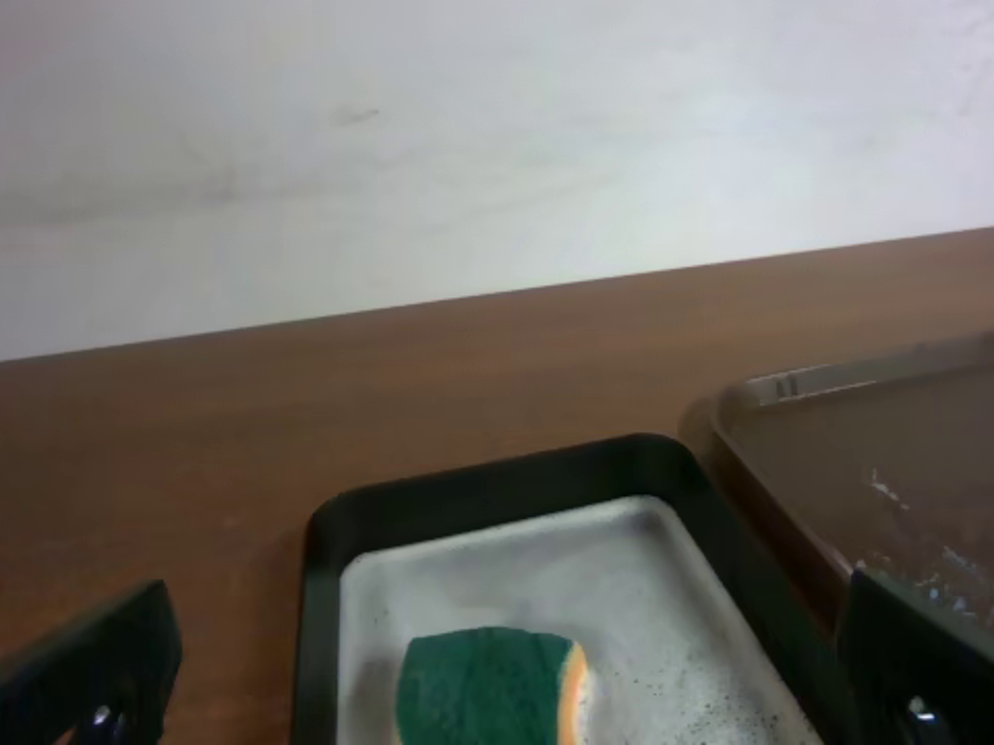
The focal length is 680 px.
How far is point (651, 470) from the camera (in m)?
0.347
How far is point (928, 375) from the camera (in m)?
0.444
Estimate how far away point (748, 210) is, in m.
0.632
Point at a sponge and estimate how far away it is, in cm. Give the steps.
Location: (491, 686)
Edges: (398, 686), (582, 686)
Size in pixels = 582 - 398 = 184 px
Actual size ~ 6.6 cm
Depth = focal length * actual size / size in pixels = 680 * 6.6 / 184 = 24.4 cm
